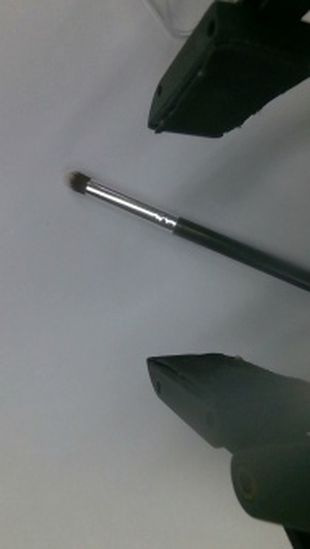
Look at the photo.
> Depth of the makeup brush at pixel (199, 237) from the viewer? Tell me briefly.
14.3 centimeters or so.
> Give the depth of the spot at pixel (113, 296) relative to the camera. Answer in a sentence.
Its depth is about 15.4 centimeters.
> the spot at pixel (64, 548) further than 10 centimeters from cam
yep
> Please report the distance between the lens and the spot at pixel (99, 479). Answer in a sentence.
It's about 16.1 centimeters away.
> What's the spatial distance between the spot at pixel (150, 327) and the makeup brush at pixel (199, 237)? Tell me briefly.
roughly 4.3 centimeters
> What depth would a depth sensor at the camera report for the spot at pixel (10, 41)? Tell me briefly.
Depth: 15.2 centimeters.
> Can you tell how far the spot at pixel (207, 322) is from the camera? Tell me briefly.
Roughly 14.9 centimeters.
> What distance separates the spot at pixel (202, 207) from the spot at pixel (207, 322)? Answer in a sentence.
The distance is about 4.7 centimeters.
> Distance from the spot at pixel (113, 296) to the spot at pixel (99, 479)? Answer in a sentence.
The distance is about 8.4 centimeters.
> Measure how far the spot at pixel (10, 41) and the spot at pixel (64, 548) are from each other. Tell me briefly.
~23.1 centimeters
